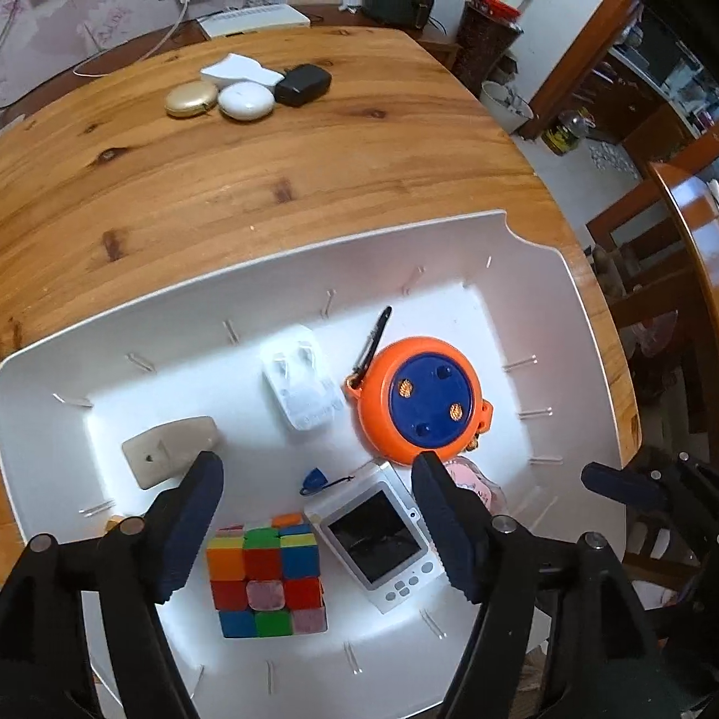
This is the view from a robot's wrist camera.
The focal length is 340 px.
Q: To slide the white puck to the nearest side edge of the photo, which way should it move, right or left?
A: Left
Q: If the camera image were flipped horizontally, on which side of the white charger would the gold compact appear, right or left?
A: Right
